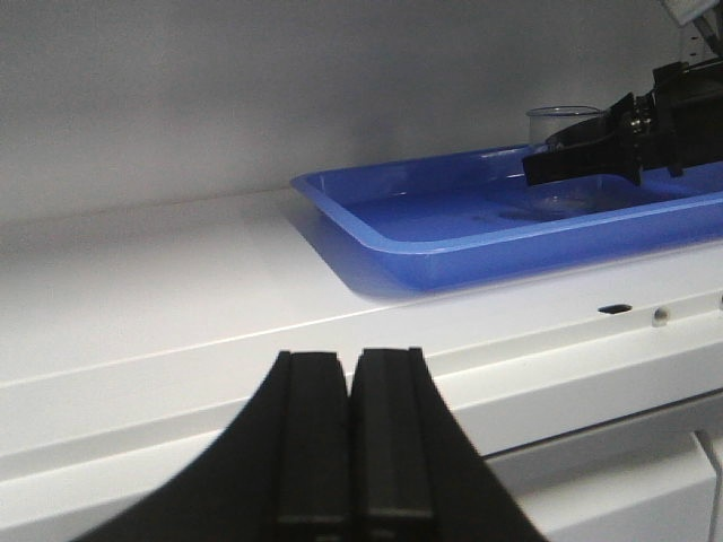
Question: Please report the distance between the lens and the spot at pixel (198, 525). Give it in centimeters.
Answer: Approx. 6.4 centimeters.

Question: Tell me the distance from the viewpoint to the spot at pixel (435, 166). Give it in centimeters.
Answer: Approx. 53.6 centimeters.

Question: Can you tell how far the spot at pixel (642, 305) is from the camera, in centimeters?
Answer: Approx. 26.6 centimeters.

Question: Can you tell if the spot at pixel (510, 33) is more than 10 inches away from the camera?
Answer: Yes.

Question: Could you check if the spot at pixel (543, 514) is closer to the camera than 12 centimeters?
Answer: No.

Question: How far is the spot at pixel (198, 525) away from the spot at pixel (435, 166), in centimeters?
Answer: Approx. 49.4 centimeters.

